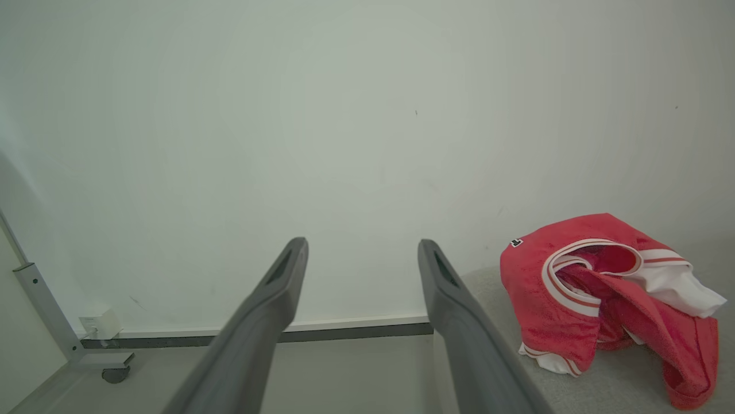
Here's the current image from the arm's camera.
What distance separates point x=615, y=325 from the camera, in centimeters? That's 24.8cm.
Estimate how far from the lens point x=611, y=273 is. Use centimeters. 24.6cm or so.
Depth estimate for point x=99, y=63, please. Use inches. Point x=99, y=63 sits about 23.8in away.
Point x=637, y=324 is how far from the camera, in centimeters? Maybe 22.4cm.
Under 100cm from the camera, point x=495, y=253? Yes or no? Yes.
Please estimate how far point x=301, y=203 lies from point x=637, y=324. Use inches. 24.5in
